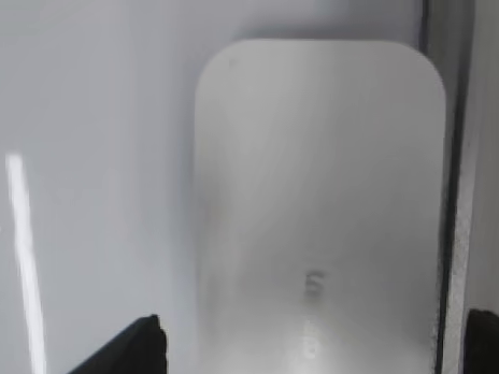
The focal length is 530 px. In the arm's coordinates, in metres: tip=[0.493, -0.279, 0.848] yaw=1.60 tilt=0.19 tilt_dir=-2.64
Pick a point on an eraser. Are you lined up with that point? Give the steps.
Eraser: pixel (317, 270)
Going straight down, the gripper lands at: (317, 312)
Error right in the picture ≈ -0.001 m
Error up in the picture ≈ 0.011 m
Picture right, in the arm's axes = (cos(yaw), sin(yaw)) = (cos(1.60), sin(1.60)) = (-0.029, 1.000)
Picture up, in the arm's axes = (-sin(yaw), cos(yaw)) = (-1.000, -0.029)
Move = error right · picture right + error up · picture up = -0.001 · (-0.029, 1.000) + 0.011 · (-1.000, -0.029) = (-0.011, -0.001) m
Target = tip + move = (0.493, -0.279) + (-0.011, -0.001) = (0.482, -0.280) m
Distance to move = √((-0.011)² + (-0.001)²) = 0.011 m
Lined up (within 0.02 m)? 0.011 < 0.02, so yes
